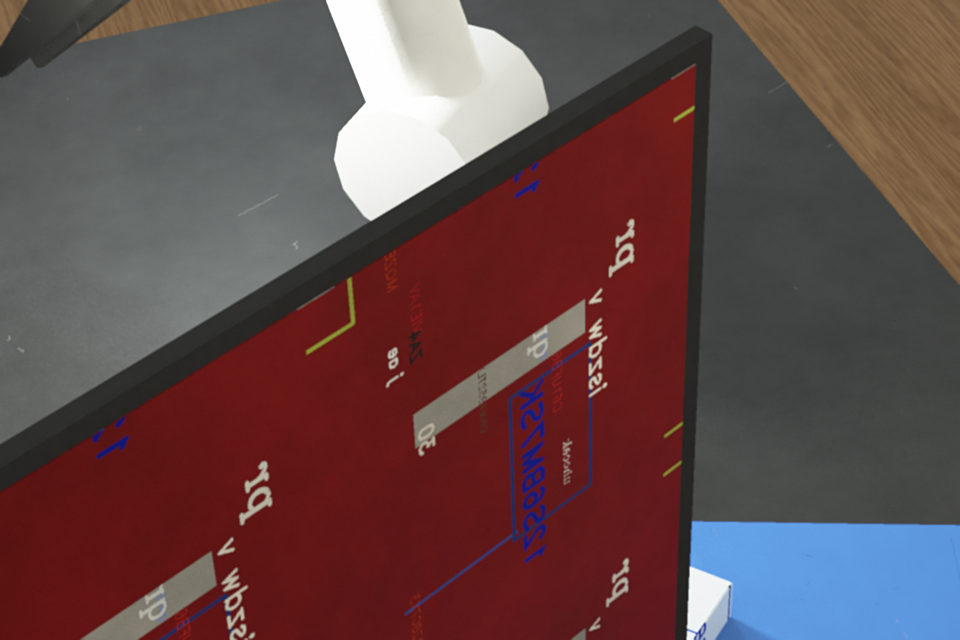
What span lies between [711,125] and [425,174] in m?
0.35

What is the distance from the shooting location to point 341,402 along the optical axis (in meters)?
0.70

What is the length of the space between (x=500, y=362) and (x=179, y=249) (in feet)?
2.33

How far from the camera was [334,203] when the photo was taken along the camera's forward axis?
1.47 m

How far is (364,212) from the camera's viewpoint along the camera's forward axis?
1277 mm

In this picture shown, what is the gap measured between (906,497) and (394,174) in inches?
13.42

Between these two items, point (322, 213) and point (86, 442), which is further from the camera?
point (322, 213)

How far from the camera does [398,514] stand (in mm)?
757

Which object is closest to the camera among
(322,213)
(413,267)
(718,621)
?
(413,267)

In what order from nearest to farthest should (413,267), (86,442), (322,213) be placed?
(86,442) < (413,267) < (322,213)

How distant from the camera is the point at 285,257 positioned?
4.688 ft

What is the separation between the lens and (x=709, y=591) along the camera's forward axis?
3.786 feet

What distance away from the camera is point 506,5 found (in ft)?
5.44

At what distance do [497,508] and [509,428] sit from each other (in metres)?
0.04

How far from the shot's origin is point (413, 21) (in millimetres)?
1208

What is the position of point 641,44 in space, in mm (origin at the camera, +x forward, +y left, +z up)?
(1611, -118, 201)

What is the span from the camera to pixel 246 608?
71.8cm

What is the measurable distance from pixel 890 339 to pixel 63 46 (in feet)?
1.80

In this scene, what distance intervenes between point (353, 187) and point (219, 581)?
0.59 meters

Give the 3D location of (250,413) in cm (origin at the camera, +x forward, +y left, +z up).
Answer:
(67.4, 7.0, -2.9)

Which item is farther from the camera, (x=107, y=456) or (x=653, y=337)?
(x=653, y=337)

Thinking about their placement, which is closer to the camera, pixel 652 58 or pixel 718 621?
pixel 652 58

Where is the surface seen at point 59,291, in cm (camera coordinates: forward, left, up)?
(140.9, 26.8, 1.8)
